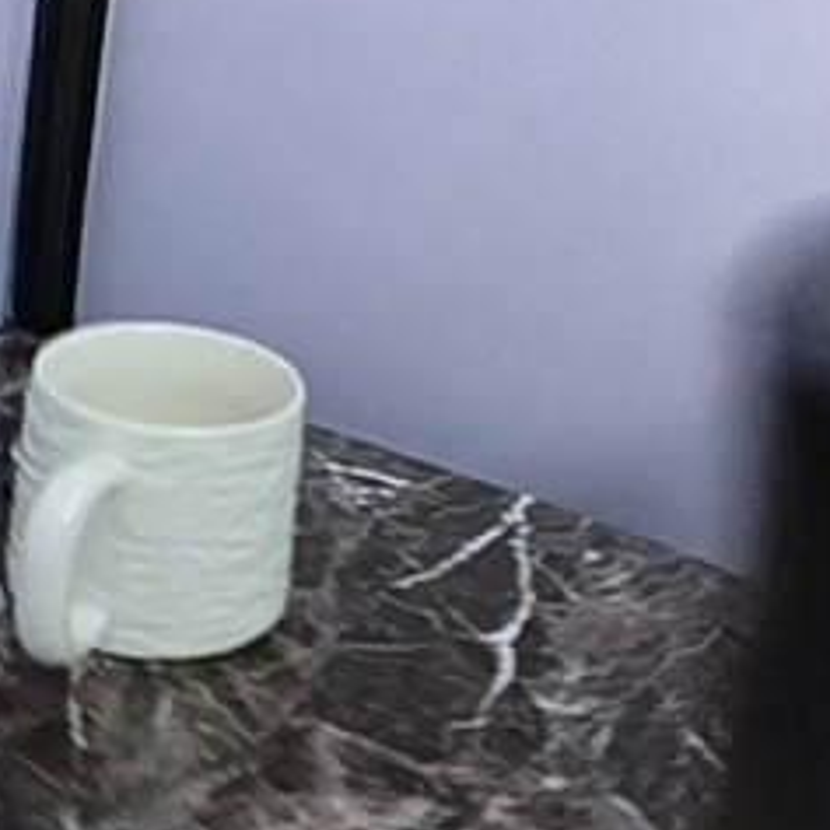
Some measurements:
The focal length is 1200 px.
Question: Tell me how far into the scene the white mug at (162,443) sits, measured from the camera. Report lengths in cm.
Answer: 35.6 centimeters

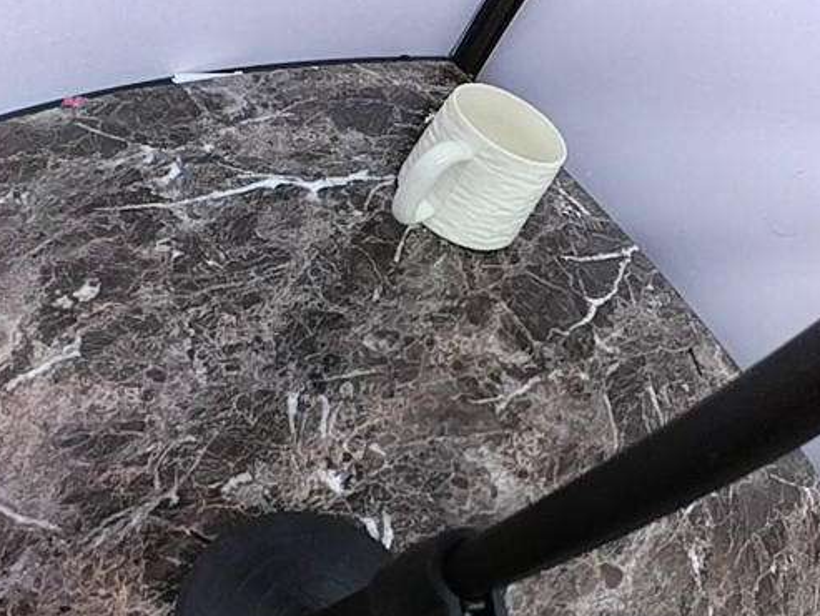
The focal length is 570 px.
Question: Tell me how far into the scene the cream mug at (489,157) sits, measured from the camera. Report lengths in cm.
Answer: 34.3 centimeters

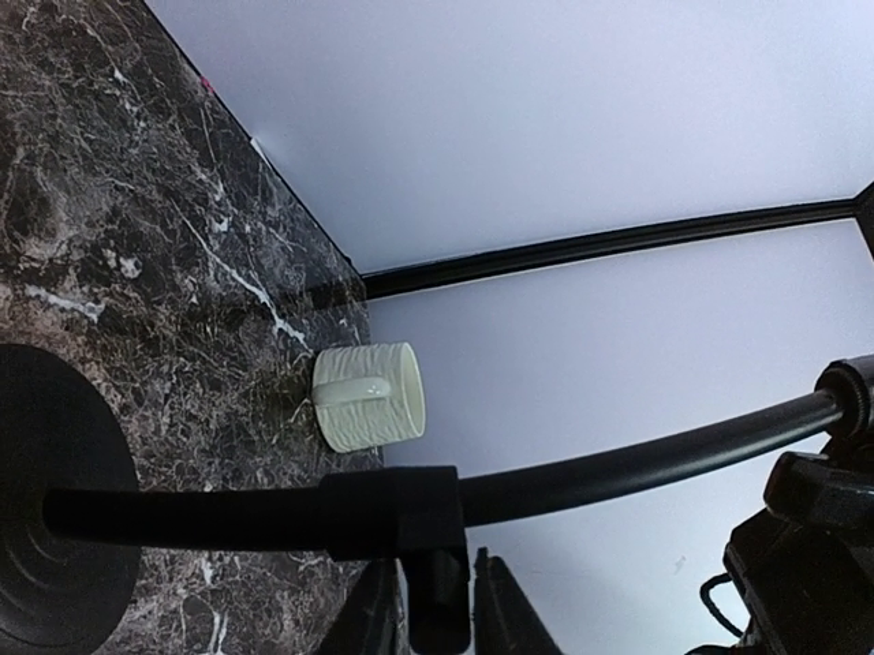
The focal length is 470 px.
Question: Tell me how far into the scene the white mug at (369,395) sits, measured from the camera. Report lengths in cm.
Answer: 36.8 centimeters

